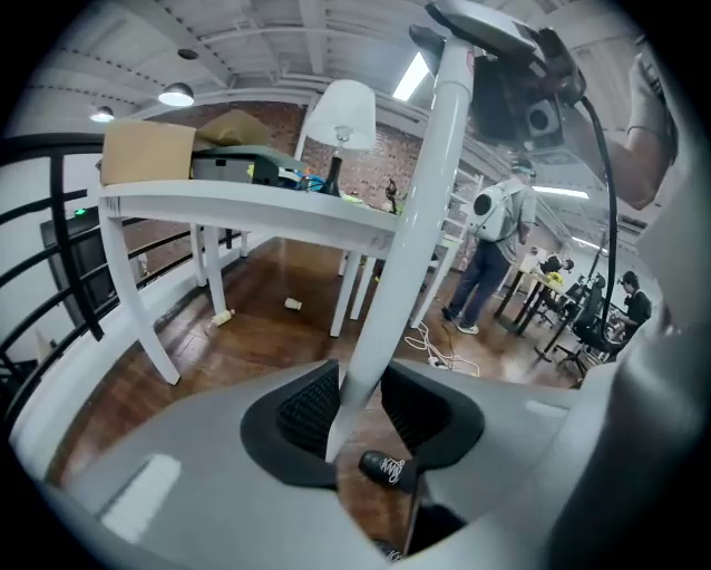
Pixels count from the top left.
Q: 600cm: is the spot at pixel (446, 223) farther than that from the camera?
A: Nope
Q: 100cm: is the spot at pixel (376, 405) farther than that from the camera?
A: Nope
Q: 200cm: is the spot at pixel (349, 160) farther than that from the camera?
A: Yep
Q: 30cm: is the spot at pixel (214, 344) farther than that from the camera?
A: Yep
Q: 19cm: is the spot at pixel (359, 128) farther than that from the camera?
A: Yep
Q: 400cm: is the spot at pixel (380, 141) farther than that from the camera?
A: Nope
